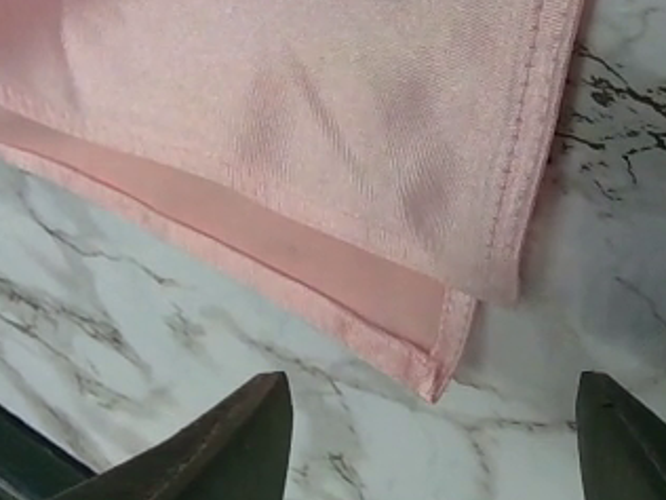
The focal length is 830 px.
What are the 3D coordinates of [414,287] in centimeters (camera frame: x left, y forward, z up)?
(-1.8, 17.6, -0.8)

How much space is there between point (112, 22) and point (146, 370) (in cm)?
13.0

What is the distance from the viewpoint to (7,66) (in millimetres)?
211

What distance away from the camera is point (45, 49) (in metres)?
0.198

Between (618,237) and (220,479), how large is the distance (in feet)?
0.253

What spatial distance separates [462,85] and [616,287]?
45 millimetres

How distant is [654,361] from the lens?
14.8cm

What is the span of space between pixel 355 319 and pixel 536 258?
53 mm

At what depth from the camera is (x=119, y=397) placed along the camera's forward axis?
30.6 centimetres

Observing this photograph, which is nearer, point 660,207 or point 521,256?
point 660,207

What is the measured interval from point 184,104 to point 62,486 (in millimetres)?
280

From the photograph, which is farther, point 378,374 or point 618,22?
point 378,374

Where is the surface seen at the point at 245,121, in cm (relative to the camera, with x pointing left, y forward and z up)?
(1.8, 18.0, 2.7)

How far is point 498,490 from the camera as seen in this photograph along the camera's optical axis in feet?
0.661

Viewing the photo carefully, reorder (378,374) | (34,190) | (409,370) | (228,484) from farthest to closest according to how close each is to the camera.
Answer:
(34,190), (378,374), (409,370), (228,484)

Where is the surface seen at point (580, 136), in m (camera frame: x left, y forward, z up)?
(-0.041, 0.132, 0.019)

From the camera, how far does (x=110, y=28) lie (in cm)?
18.5

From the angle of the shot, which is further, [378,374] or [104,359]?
[104,359]

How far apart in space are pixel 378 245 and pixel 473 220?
0.028 meters

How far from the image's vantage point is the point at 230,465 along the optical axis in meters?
0.111

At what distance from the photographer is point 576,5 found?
0.120 metres

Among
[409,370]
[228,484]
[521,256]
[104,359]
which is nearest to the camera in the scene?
[228,484]

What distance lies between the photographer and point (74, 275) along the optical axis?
0.269 meters
